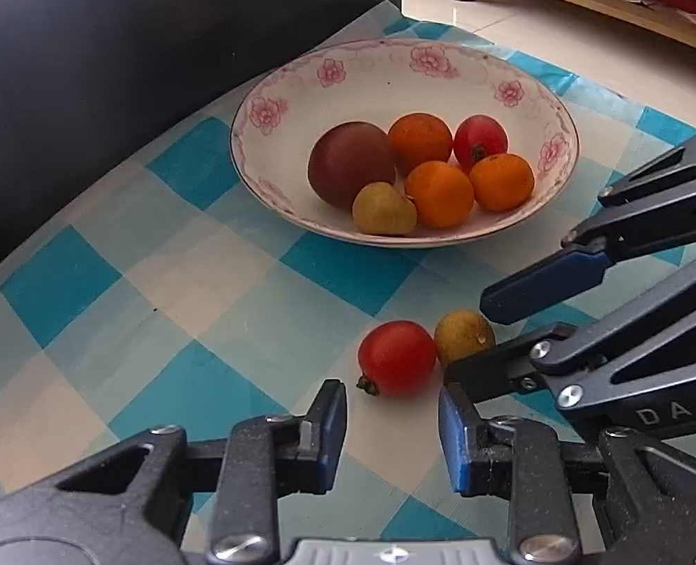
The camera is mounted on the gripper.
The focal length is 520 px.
Input: Camera distance of the spot at pixel (549,374)?
Output: About 14.0 cm.
Input: Estimate the camera's range to the spot at pixel (550,329).
Output: About 14.8 cm.
Input: Depth of the spot at pixel (331,208) minus depth of the spot at pixel (512,429)?
Output: About 14.0 cm.
